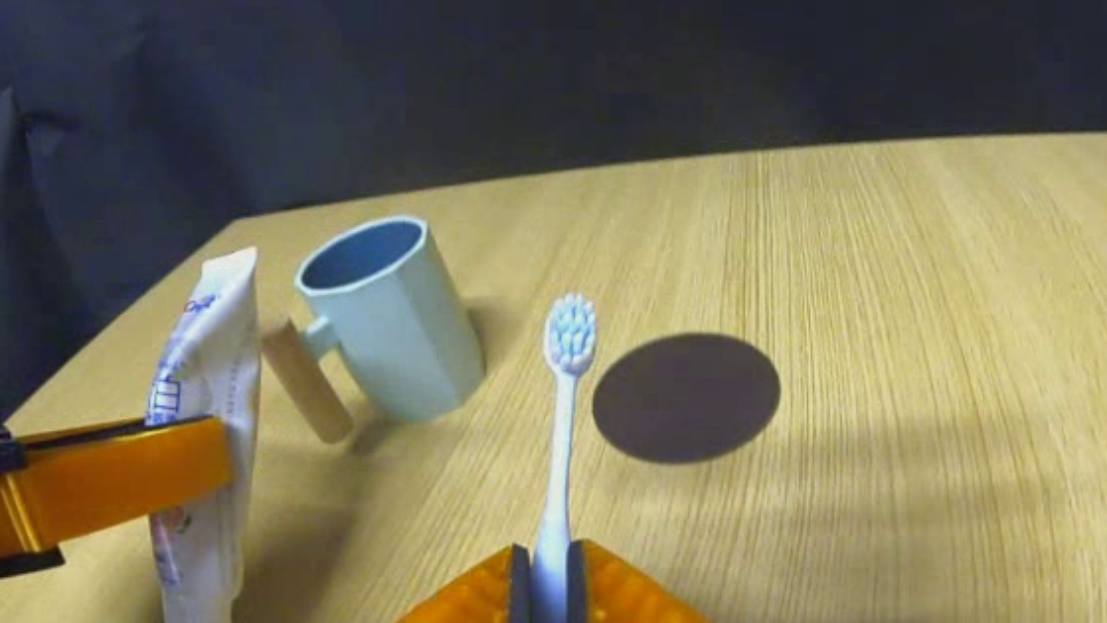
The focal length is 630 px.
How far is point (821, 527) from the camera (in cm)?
21.5
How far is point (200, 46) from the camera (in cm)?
60.6
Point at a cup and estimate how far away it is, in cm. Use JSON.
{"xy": [388, 319], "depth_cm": 29.8}
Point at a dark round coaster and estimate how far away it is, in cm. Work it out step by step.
Pixel: (688, 396)
Edge pixels: (596, 421), (777, 376)
Apparent span = sqrt((777 - 596)**2 + (421 - 376)**2) = 187 px
Physical span ~ 9.5 cm
Distance from the camera = focal length * physical span / apparent span = 630 * 9.5 / 187 = 32.0 cm
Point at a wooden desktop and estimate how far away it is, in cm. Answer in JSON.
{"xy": [1048, 386], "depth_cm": 22.6}
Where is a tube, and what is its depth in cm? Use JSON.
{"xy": [206, 574], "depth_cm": 19.1}
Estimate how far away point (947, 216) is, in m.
0.372
